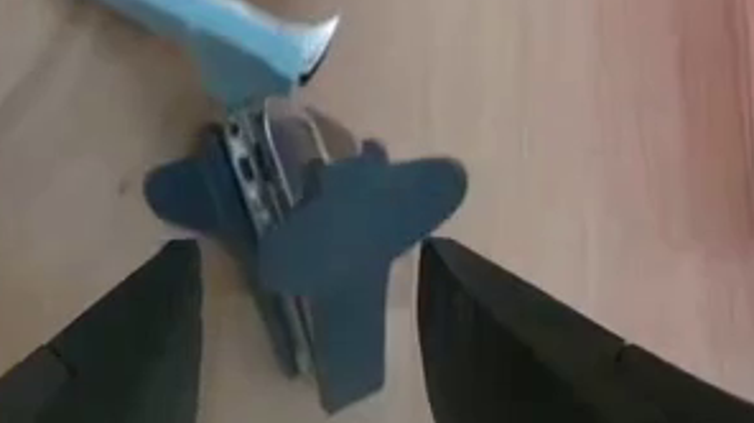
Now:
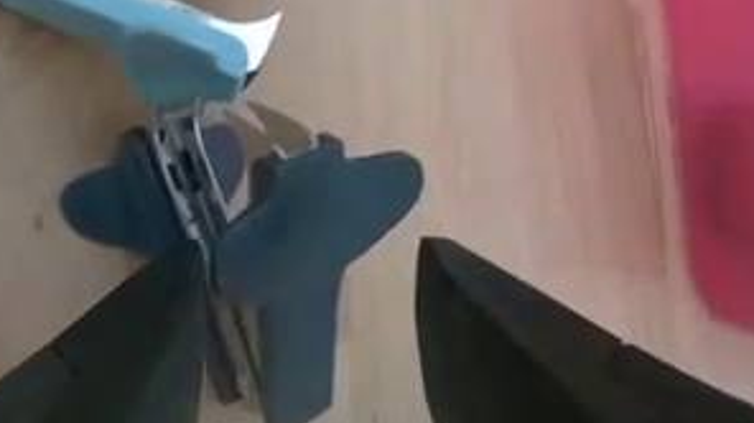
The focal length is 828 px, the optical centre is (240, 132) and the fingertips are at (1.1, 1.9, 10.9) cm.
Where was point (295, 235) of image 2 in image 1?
[337, 234]
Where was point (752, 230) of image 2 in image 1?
out of view
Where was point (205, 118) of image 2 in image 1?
[272, 112]
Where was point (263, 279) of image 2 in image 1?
[305, 273]
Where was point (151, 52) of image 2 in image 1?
[215, 53]
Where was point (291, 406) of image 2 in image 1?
[339, 387]
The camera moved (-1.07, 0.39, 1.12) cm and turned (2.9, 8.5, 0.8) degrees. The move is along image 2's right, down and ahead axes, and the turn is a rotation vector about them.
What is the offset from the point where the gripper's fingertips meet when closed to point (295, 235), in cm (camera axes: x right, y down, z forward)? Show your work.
In image 1: (337, 234)
Lens distortion: small
Without the rotation = (337, 234) rotated by (-2.9, -8.5, -0.8) degrees = (216, 276)
Parallax in x = 216 − 295 = -79 px
Pixels from centre = 216 − 240 = -24 px
Depth = (focal length × move right − pixels from centre × move ahead) ÷ parallax = (828 × (-1.07) − (-24) × 1.12) ÷ (-79) = (-885.96 − (-26.88)) ÷ (-79) = -859.08 ÷ (-79) = 10.9 cm
Right of the camera = (x − centre x) × depth ÷ focal length = (295 − 240) × 10.9 ÷ 828 = 0.7 cm
Down from the camera = (y − centre y) × depth ÷ focal length = (235 − 132) × 10.9 ÷ 828 = 1.4 cm
Offset = (right, down, depth) − fingertips = (0.7, 1.4, 10.9) − (1.1, 1.9, 10.9) = (-0.4, -0.5, 0.0) cm
Between the fingers? yes
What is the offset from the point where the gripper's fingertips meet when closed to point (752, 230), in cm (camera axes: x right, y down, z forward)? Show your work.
In image 1: out of view, so can't triangulate
Estimated depth ≈ 19.1 cm
Right of the camera ≈ 12.0 cm
Down from the camera ≈ 2.3 cm
Offset = (right, down, depth) − fingertips = (12.0, 2.3, 19.1) − (1.1, 1.9, 10.9) = (10.9, 0.4, 8.2) cm
Between the fingers? no
